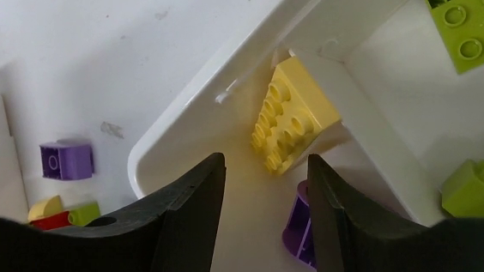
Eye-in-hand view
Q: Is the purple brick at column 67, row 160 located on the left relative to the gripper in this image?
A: yes
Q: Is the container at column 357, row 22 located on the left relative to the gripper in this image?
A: no
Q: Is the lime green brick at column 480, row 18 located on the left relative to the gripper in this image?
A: no
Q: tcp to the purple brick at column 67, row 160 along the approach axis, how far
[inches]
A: 3.4 inches
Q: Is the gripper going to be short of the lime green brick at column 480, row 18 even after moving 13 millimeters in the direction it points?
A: yes
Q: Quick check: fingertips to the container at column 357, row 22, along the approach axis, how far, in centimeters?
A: 5.7 centimeters
